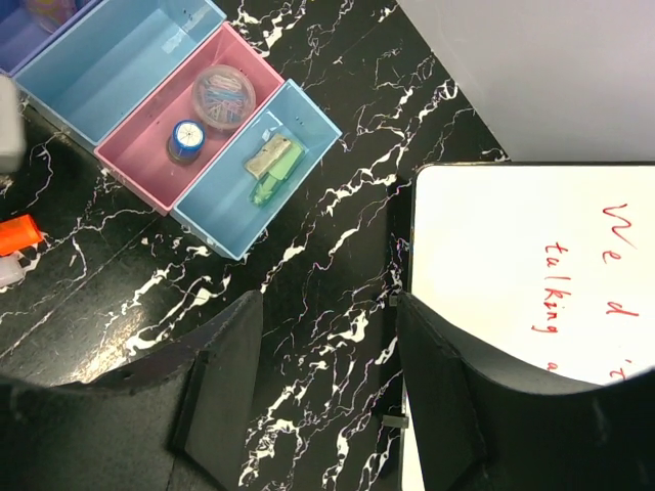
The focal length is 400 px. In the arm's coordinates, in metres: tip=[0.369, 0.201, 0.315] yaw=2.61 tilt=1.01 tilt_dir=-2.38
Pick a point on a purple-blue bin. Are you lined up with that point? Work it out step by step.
Purple-blue bin: at (24, 38)
Going straight down, the gripper lands at: (214, 290)
Gap right in the picture ≈ -0.175 m
Gap up in the picture ≈ 0.230 m
Picture right, in the arm's axes = (cos(yaw), sin(yaw)) = (cos(2.61), sin(2.61)) = (-0.862, 0.507)
Picture up, in the arm's axes = (-sin(yaw), cos(yaw)) = (-0.507, -0.862)
Move = gap right * picture right + gap up * picture up = -0.175 * (-0.862, 0.507) + 0.230 * (-0.507, -0.862) = (0.034, -0.287) m
Goal = tip + move = (0.369, 0.201) + (0.034, -0.287) = (0.403, -0.086) m
Length of the move = sqrt(0.034^2 + (-0.287)^2) = 0.289 m
Lined up (within 0.02 m)? 0.289 >= 0.02, so no
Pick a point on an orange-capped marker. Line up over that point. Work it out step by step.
Orange-capped marker: at (18, 232)
Going straight down, the gripper lands at: (214, 290)
Gap right in the picture ≈ -0.169 m
Gap up in the picture ≈ 0.051 m
Picture right, in the arm's axes = (cos(yaw), sin(yaw)) = (cos(2.61), sin(2.61)) = (-0.862, 0.507)
Picture up, in the arm's axes = (-sin(yaw), cos(yaw)) = (-0.507, -0.862)
Move = gap right * picture right + gap up * picture up = -0.169 * (-0.862, 0.507) + 0.051 * (-0.507, -0.862) = (0.120, -0.130) m
Goal = tip + move = (0.369, 0.201) + (0.120, -0.130) = (0.489, 0.071) m
Length of the move = sqrt(0.120^2 + (-0.130)^2) = 0.177 m
Already lined up (within 0.02 m)? 0.177 >= 0.02, so no
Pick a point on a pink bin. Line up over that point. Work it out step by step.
Pink bin: at (133, 152)
Going straight down, the gripper lands at: (214, 290)
Gap right in the picture ≈ -0.082 m
Gap up in the picture ≈ 0.135 m
Picture right, in the arm's axes = (cos(yaw), sin(yaw)) = (cos(2.61), sin(2.61)) = (-0.862, 0.507)
Picture up, in the arm's axes = (-sin(yaw), cos(yaw)) = (-0.507, -0.862)
Move = gap right * picture right + gap up * picture up = -0.082 * (-0.862, 0.507) + 0.135 * (-0.507, -0.862) = (0.002, -0.158) m
Goal = tip + move = (0.369, 0.201) + (0.002, -0.158) = (0.371, 0.043) m
Length of the move = sqrt(0.002^2 + (-0.158)^2) = 0.158 m
Already lined up (within 0.02 m)? 0.158 >= 0.02, so no
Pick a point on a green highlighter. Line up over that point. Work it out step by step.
Green highlighter: at (280, 171)
Going straight down, the gripper lands at: (214, 290)
Gap right in the picture ≈ 0.066 m
Gap up in the picture ≈ 0.129 m
Picture right, in the arm's axes = (cos(yaw), sin(yaw)) = (cos(2.61), sin(2.61)) = (-0.862, 0.507)
Picture up, in the arm's axes = (-sin(yaw), cos(yaw)) = (-0.507, -0.862)
Move = gap right * picture right + gap up * picture up = 0.066 * (-0.862, 0.507) + 0.129 * (-0.507, -0.862) = (-0.122, -0.078) m
Goal = tip + move = (0.369, 0.201) + (-0.122, -0.078) = (0.247, 0.123) m
Length of the move = sqrt((-0.122)^2 + (-0.078)^2) = 0.145 m
Already lined up (within 0.02 m)? 0.145 >= 0.02, so no
